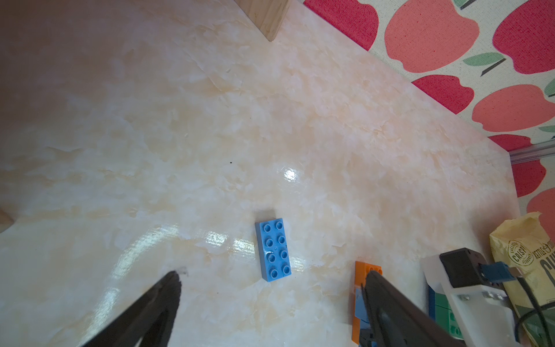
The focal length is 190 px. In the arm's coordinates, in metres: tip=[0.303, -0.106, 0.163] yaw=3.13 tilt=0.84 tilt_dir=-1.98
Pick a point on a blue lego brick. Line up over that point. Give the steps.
Blue lego brick: at (272, 251)
Where the gripper would land: (224, 251)
Gap right in the image ≈ 0.054 m
Gap up in the image ≈ 0.000 m
Image right, in the arm's axes = (cos(yaw), sin(yaw)) = (cos(3.13), sin(3.13)) = (-1.000, 0.012)
Image up, in the arm's axes = (-sin(yaw), cos(yaw)) = (-0.012, -1.000)
Move = gap right · image right + gap up · image up = 0.054 · (-1.000, 0.012) + 0.000 · (-0.012, -1.000) = (-0.054, 0.001) m
New position = tip + move = (0.303, -0.106) + (-0.054, 0.001) = (0.249, -0.105) m
Length of the move = √((-0.054)² + 0.001²) = 0.054 m
Already lined up (within 0.02 m)? 0.054 ≥ 0.02, so no
